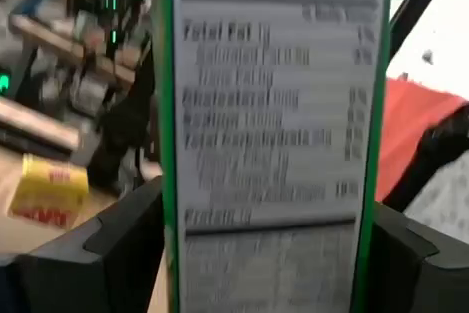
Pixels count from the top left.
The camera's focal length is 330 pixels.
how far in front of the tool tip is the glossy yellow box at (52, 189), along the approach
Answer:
around 8.4 inches
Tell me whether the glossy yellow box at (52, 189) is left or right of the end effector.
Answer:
left
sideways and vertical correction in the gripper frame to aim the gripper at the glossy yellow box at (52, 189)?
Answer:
7.5 inches to the left and 4.7 inches down
